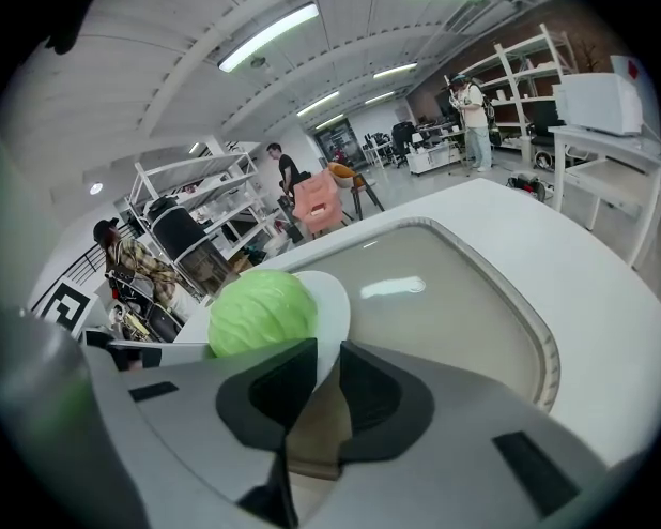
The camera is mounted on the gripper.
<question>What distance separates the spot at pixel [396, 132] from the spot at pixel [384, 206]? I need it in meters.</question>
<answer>Taking depth into account, the spot at pixel [396, 132] and the spot at pixel [384, 206] are 2.91 metres apart.</answer>
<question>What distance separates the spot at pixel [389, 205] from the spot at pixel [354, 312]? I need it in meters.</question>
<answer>Taking depth into account, the spot at pixel [389, 205] and the spot at pixel [354, 312] are 2.41 metres apart.</answer>
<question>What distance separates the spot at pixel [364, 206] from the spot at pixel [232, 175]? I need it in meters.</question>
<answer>Taking depth into account, the spot at pixel [364, 206] and the spot at pixel [232, 175] are 2.63 metres apart.</answer>
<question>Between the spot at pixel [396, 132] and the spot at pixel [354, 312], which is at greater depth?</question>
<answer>Between the spot at pixel [354, 312] and the spot at pixel [396, 132], the one that lies farther from the camera is the spot at pixel [396, 132].</answer>
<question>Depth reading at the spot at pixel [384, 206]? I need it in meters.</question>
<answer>The camera sees the spot at pixel [384, 206] at a depth of 2.27 metres.</answer>
